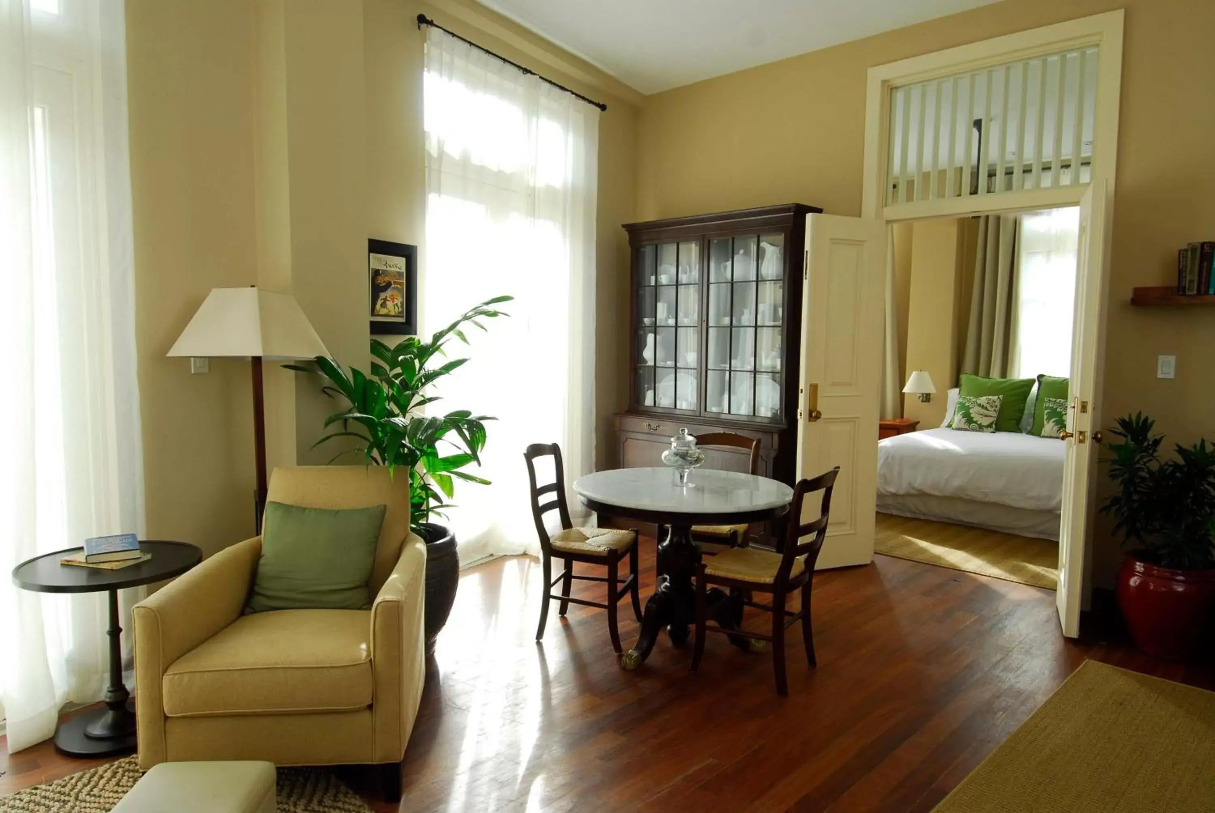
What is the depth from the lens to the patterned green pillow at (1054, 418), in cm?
618.8
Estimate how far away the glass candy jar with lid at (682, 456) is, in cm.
347.9
